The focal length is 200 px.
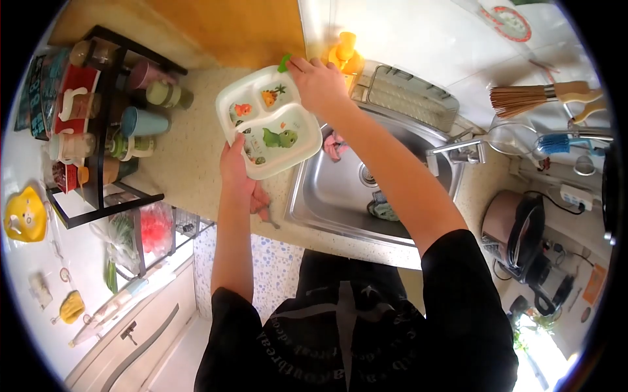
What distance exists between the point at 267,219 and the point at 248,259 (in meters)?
0.249

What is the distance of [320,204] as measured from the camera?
0.737 metres

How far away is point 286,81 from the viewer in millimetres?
407

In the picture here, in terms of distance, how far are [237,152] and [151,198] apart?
546 mm

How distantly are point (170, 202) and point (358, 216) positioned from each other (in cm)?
75.2

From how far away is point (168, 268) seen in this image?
1082 millimetres

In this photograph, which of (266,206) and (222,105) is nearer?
(222,105)

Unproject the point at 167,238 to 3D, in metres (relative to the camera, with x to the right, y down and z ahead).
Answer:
(-0.700, 0.235, 0.808)

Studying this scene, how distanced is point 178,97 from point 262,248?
1.279 m

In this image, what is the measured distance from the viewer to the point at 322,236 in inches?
24.81

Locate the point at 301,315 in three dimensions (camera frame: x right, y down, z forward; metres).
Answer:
(-0.011, 0.213, 0.302)

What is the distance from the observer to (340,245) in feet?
2.067

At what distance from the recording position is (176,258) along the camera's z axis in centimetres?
119.9

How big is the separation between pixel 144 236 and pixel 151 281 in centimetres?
42.6

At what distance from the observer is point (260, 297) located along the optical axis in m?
1.557

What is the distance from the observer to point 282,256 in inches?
59.41

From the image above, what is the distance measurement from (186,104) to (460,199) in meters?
1.036

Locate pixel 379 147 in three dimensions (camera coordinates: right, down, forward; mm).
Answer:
(105, -65, 280)

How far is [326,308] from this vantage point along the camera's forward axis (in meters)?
0.308
